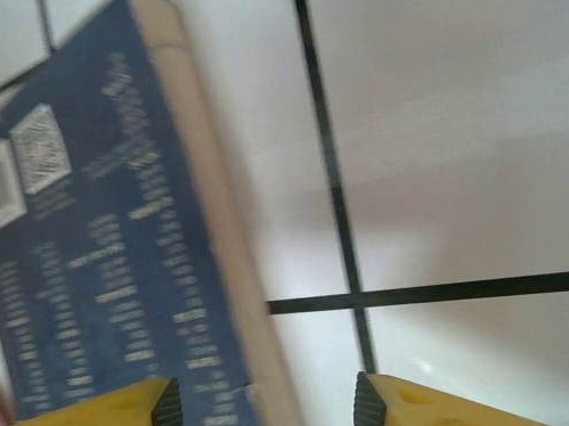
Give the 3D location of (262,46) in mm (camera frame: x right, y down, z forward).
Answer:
(-6, -46, 126)

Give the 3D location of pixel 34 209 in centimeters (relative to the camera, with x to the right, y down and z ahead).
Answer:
(-9.1, -0.2, 15.8)

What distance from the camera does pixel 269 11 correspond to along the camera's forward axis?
12.4cm

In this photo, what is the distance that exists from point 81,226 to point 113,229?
1.6 cm

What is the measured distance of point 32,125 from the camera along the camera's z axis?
15.5 centimetres

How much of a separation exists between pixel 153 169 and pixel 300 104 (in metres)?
0.045

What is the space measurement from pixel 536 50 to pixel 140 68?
9.8cm

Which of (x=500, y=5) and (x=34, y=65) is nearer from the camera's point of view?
(x=500, y=5)

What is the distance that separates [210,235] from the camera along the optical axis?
0.122 m

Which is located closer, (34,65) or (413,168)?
(413,168)

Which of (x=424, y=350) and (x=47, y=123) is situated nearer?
(x=424, y=350)

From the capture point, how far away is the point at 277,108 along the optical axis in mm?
125

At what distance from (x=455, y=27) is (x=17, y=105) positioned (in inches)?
5.78

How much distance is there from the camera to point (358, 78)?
114 mm

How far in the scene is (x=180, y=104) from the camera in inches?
5.33

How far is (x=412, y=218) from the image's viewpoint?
0.362 feet

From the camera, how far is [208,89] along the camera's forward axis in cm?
13.5

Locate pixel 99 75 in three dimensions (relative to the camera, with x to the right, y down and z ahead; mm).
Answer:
(-57, -42, 137)

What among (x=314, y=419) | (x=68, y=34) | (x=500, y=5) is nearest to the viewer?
(x=500, y=5)

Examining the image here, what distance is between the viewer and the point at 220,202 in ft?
0.431

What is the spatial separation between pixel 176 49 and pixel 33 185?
0.072m

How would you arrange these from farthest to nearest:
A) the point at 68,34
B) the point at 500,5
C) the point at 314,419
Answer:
1. the point at 68,34
2. the point at 314,419
3. the point at 500,5
